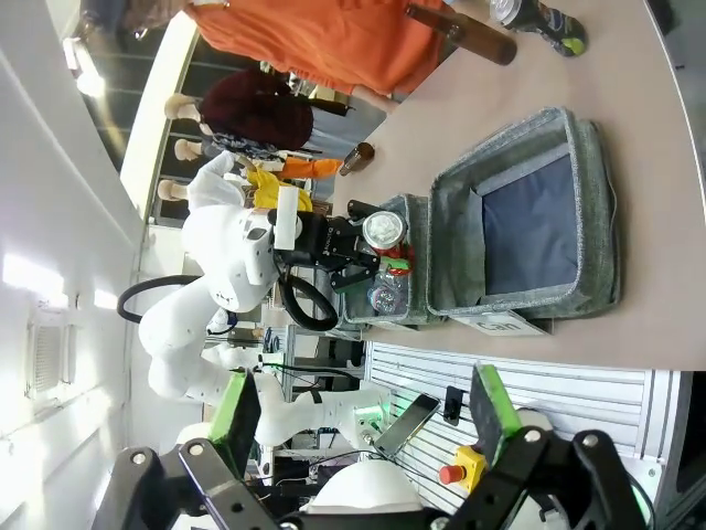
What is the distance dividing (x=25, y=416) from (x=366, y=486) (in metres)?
2.822

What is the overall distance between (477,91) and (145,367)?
18.064 ft

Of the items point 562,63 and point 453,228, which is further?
point 453,228

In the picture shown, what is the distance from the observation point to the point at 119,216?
13.584 ft

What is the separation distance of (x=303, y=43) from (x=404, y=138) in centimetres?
34.2

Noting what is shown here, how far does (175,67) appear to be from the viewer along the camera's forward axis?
500.8 cm

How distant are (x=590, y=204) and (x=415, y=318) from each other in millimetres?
364

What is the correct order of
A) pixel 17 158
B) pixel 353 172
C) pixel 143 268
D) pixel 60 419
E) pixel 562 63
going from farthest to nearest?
pixel 143 268 → pixel 60 419 → pixel 17 158 → pixel 353 172 → pixel 562 63

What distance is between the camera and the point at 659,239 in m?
0.321

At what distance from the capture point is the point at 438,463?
85.1cm

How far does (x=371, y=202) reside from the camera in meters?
1.074

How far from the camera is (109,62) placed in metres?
4.464

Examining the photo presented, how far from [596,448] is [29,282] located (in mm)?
3029

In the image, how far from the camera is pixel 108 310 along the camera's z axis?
399.2cm

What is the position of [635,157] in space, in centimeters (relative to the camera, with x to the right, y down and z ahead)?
(30.8, -12.6, 34.9)

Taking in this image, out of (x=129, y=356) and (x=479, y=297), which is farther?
(x=129, y=356)

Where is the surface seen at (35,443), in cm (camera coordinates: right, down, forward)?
(-226.6, 121.6, 200.0)

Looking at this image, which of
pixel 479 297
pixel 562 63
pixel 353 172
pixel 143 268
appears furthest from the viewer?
pixel 143 268

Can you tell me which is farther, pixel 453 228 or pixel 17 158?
pixel 17 158

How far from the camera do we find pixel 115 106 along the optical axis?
15.081ft

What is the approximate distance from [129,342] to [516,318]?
18.202ft

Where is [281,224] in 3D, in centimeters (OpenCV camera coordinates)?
(-8.7, -5.8, 47.7)

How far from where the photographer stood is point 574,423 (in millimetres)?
532
